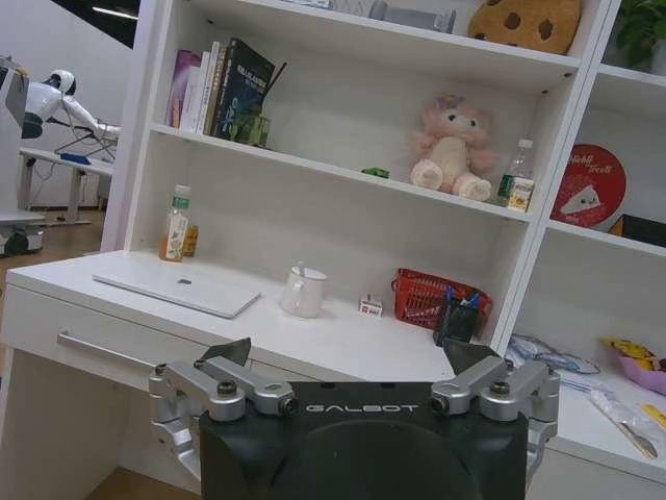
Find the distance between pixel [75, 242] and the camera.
about 146.0in
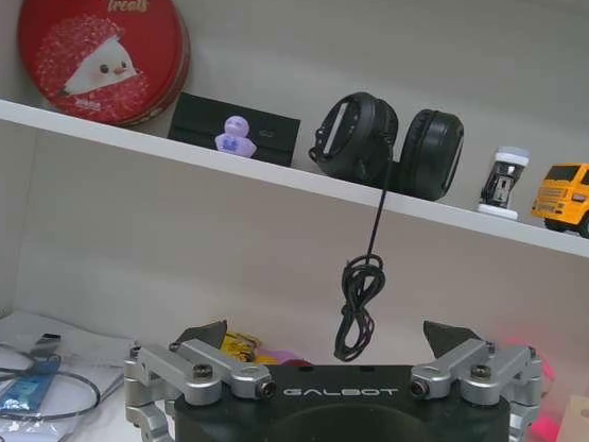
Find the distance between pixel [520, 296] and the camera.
about 25.7in
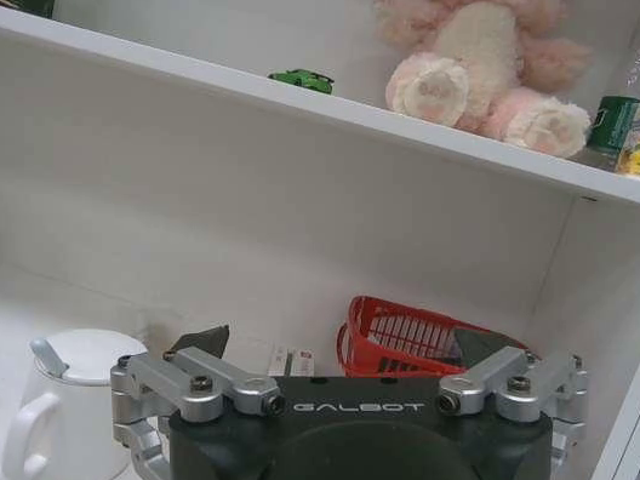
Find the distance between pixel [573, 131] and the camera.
about 17.2in
